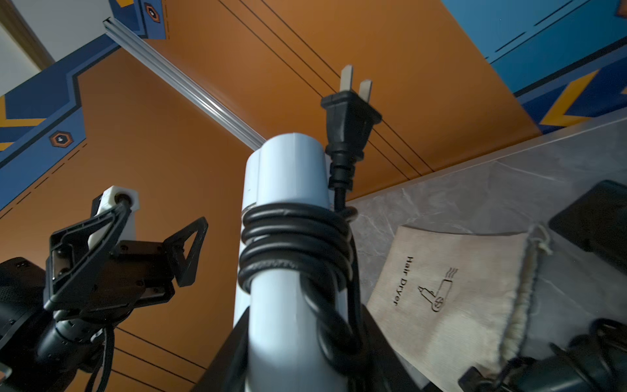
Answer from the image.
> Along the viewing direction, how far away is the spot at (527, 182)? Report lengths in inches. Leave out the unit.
13.3
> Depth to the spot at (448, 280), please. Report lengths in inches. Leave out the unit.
13.8
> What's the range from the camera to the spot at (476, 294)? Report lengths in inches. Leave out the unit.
11.5
